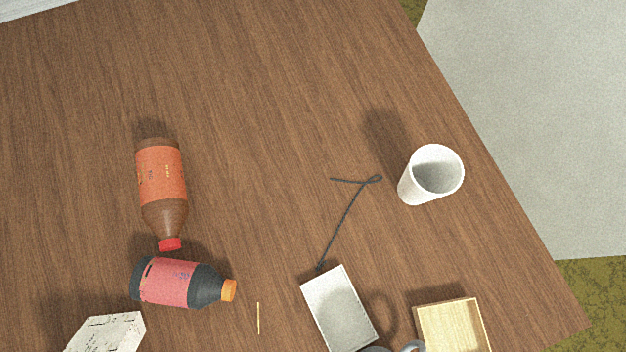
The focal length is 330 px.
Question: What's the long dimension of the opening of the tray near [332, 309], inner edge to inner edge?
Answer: 11.1 cm

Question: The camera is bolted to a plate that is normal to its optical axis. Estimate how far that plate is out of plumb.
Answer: 73 degrees

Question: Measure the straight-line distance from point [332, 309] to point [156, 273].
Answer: 26.2 cm

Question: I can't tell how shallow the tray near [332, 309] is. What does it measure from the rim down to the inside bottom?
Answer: 1.4 cm

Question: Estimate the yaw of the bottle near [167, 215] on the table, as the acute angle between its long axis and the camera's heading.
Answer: 16 degrees

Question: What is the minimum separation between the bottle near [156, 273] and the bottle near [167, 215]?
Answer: 0.8 cm

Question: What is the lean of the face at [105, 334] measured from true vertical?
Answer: 37 degrees

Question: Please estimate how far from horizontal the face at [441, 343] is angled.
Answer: 0 degrees

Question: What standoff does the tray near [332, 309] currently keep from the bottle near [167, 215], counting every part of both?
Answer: 19.0 cm

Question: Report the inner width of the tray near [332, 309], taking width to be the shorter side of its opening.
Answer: 6.8 cm

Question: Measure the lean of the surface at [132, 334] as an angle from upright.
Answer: 0 degrees

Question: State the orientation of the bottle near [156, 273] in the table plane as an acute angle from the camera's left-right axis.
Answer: 8 degrees

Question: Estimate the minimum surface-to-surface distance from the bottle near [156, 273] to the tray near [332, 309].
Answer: 9.6 cm

